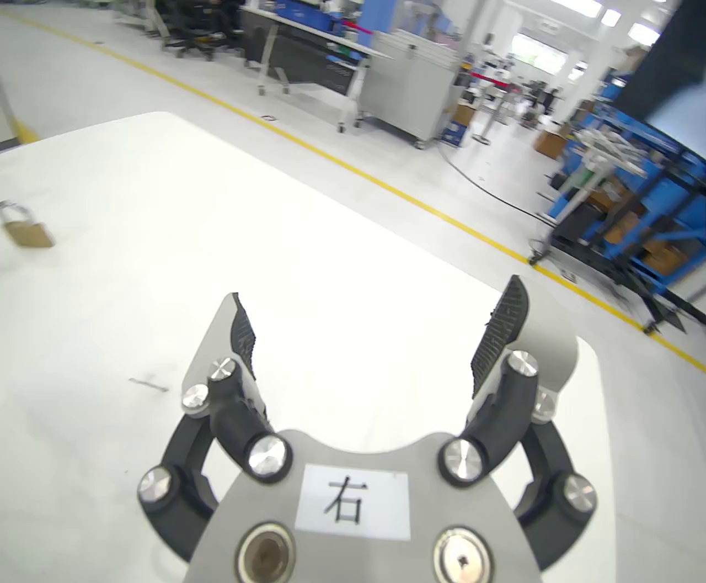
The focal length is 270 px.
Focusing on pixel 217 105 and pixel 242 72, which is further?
pixel 242 72

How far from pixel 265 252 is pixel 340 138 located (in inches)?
99.81

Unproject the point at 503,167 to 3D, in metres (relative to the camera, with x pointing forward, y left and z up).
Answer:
(3.376, -1.875, 1.386)

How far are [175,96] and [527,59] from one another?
6.257 metres

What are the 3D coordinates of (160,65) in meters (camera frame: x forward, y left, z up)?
(2.674, 2.201, 2.311)

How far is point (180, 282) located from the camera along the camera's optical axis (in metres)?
0.294

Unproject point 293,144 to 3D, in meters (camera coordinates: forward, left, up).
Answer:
(2.193, 0.542, 1.094)

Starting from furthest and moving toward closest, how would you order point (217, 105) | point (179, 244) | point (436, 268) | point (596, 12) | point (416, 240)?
point (596, 12) > point (217, 105) > point (416, 240) > point (436, 268) > point (179, 244)

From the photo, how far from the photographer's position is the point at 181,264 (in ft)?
1.017

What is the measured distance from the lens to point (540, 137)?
4865 mm

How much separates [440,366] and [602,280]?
2498mm

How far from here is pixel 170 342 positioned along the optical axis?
249 mm

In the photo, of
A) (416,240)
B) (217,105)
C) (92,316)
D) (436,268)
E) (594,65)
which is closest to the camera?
(92,316)

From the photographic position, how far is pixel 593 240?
1.914 m

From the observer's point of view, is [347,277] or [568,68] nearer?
[347,277]

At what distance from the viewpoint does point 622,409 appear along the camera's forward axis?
1206 mm

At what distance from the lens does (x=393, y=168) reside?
241.3 cm

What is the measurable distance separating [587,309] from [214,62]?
466.5 cm

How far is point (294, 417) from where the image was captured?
237mm

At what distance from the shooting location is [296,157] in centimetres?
206.6

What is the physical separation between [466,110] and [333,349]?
3.894 meters

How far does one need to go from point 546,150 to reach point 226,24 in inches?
221.73
